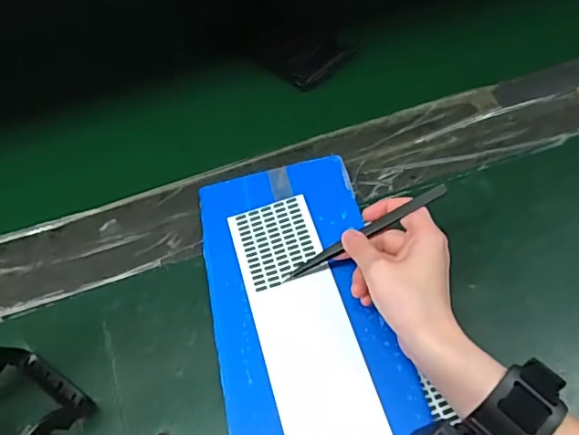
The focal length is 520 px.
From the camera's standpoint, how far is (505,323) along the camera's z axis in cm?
37.8

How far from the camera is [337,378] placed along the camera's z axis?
0.355 metres

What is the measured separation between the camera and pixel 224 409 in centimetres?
35.2

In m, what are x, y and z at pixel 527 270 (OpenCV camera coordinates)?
(0.180, 0.041, 0.395)

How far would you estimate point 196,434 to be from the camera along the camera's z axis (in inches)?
13.64

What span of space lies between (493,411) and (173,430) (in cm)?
20.3

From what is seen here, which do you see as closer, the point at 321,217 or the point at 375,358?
the point at 375,358

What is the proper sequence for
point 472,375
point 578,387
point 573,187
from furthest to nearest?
point 573,187 > point 578,387 > point 472,375

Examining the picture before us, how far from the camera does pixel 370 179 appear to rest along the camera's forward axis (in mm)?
457

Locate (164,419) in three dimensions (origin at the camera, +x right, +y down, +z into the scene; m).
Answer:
(-0.085, 0.137, 0.354)

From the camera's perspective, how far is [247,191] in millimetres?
448

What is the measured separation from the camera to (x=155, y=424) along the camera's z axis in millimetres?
353

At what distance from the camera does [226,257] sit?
41.4 centimetres

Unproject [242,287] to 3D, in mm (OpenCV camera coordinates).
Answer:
(-36, 53, 398)

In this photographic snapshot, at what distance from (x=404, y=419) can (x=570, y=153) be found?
0.281 m

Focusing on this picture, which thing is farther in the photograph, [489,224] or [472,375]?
[489,224]

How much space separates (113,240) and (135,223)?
23 mm

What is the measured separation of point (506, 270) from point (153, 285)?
274 mm

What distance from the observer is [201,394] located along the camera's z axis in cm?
36.0

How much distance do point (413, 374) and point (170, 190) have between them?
260 millimetres

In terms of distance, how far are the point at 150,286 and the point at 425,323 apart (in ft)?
0.710

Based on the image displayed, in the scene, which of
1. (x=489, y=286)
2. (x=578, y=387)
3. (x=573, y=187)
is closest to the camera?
(x=578, y=387)

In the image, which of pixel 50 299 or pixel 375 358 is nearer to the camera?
pixel 375 358
